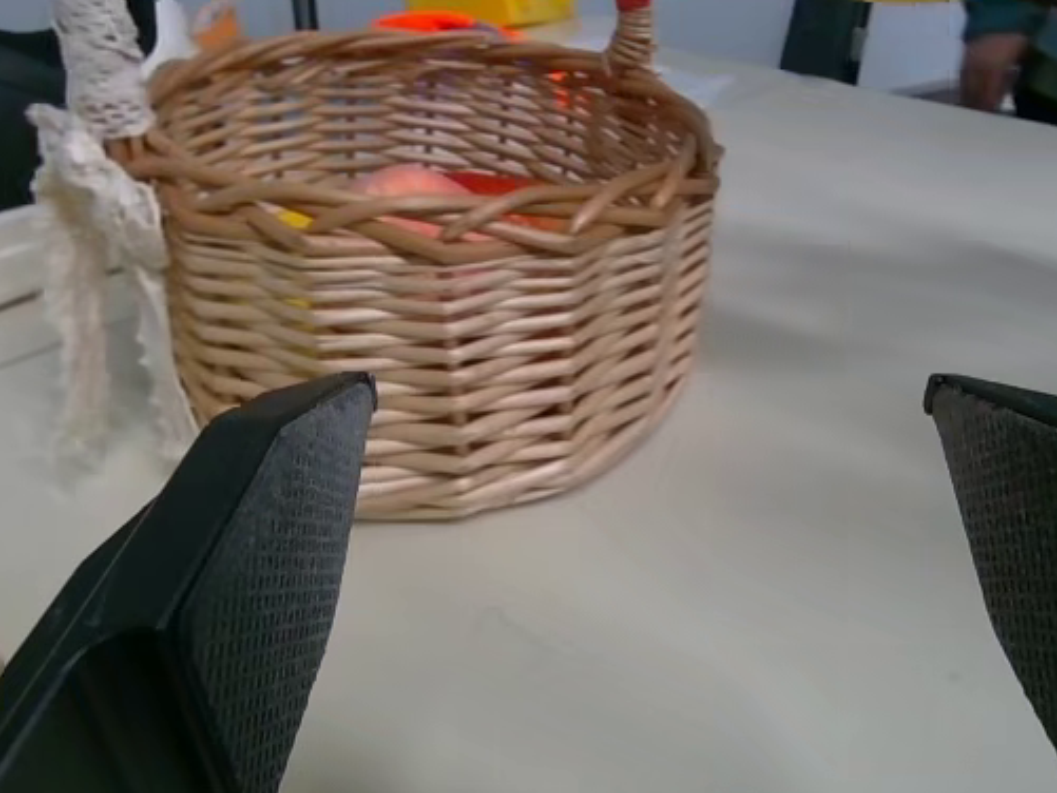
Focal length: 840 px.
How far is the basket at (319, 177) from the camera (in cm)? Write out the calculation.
Real size ≈ 18.9 cm
Edge pixels: (36, 177), (716, 177)
Size in pixels = 716 - 36 = 680 px
Distance from the camera = focal length · real size / size in pixels = 840 · 18.9 / 680 = 23.3 cm
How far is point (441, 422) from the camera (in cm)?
23.2
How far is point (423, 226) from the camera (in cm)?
20.5
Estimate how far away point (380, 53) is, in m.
0.345
